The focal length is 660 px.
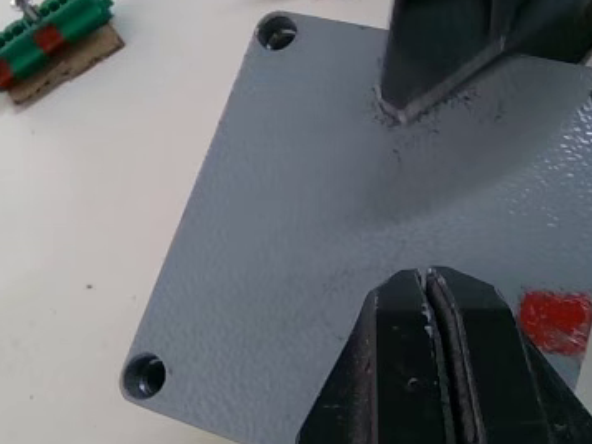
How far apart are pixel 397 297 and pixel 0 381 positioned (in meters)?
0.147

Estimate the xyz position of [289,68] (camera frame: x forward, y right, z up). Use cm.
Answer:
(12.7, -0.1, 2.9)

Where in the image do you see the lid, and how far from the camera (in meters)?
(329, 242), 0.111 meters

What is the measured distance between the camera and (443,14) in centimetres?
10.4

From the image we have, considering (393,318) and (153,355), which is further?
(153,355)

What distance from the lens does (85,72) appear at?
22.9 cm

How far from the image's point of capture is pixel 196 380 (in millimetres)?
109

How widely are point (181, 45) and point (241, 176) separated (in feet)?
0.397

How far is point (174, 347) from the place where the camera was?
11.2 cm

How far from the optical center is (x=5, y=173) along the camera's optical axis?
0.734 feet

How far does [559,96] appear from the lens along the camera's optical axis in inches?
4.22

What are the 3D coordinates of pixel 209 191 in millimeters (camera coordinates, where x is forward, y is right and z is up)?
(121, -15, 5)

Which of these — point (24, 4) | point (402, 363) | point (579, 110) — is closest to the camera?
point (402, 363)

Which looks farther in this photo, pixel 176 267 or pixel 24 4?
pixel 24 4

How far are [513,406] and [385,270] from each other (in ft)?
0.152

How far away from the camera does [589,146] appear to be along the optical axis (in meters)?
0.104

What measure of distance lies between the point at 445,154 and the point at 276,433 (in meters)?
0.054

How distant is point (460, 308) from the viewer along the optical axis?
79 millimetres
